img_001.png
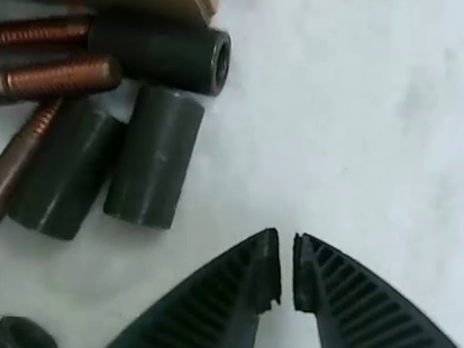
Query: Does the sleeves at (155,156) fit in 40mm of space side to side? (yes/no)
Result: yes
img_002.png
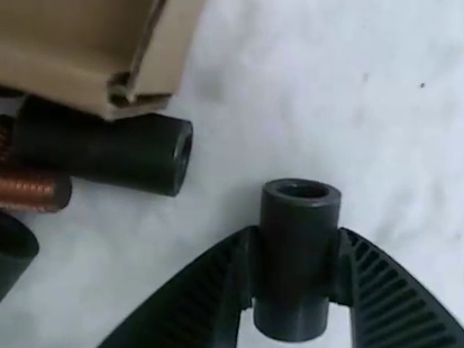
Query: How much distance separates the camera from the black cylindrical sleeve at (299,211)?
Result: 111mm
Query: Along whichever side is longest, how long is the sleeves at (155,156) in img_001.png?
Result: 35mm
